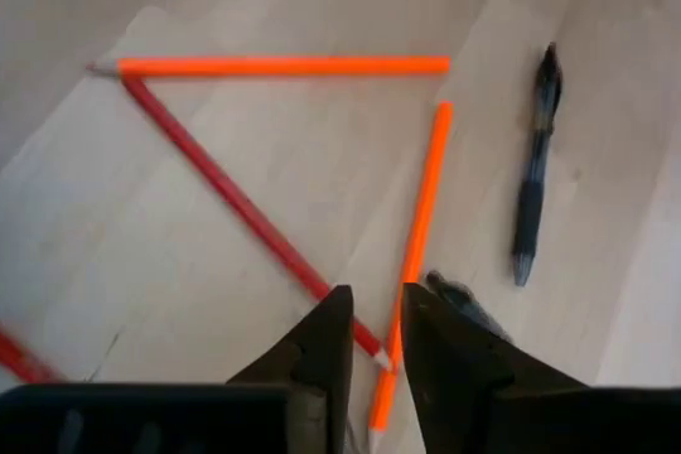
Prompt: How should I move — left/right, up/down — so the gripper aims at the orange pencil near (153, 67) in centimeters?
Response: 8.8 to the left / 6.2 up

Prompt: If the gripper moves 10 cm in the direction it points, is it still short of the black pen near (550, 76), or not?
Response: yep

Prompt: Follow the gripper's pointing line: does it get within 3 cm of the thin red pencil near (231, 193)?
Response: nope

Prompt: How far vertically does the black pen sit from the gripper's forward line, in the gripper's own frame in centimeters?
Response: 5.9 up

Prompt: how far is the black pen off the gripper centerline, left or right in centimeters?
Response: 11.2 to the right

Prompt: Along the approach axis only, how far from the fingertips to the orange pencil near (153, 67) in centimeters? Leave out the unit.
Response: 9.3

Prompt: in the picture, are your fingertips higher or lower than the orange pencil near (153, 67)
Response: lower

